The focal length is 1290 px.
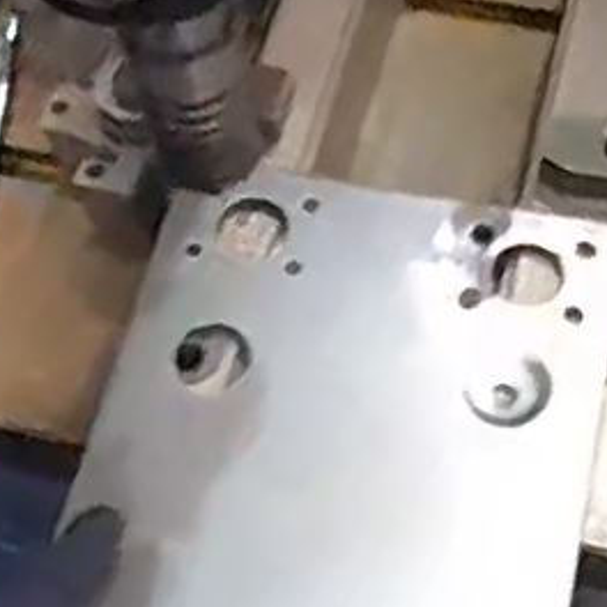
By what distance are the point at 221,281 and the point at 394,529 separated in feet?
0.447

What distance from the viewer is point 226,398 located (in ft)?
1.756

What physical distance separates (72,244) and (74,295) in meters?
0.028

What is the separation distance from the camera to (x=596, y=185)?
1.847 feet

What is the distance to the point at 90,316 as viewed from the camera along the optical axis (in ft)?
2.173

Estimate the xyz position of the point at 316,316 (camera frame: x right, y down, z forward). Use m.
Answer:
(0.005, 0.006, 0.550)

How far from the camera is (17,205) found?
691 millimetres

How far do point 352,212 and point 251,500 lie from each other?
0.468ft

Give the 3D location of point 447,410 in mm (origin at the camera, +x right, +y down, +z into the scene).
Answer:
(58, 43, 521)

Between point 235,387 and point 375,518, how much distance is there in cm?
8.3

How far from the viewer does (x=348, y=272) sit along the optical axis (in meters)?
0.560

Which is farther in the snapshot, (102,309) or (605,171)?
(102,309)

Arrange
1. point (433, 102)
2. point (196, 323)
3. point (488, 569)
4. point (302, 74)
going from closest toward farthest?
point (488, 569) < point (196, 323) < point (302, 74) < point (433, 102)

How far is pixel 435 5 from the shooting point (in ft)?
2.426

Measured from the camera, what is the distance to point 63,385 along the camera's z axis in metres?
0.656

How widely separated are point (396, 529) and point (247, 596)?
0.208ft

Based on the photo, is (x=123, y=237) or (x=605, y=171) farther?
(x=123, y=237)

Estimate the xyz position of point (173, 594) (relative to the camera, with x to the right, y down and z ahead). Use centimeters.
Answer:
(-5.0, 11.3, 49.7)

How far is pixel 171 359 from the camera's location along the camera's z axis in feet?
1.791

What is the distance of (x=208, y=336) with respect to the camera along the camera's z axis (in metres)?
0.550

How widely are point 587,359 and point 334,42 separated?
206 millimetres

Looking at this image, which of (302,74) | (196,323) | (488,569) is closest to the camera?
(488,569)

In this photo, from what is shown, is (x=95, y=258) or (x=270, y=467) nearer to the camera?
(x=270, y=467)
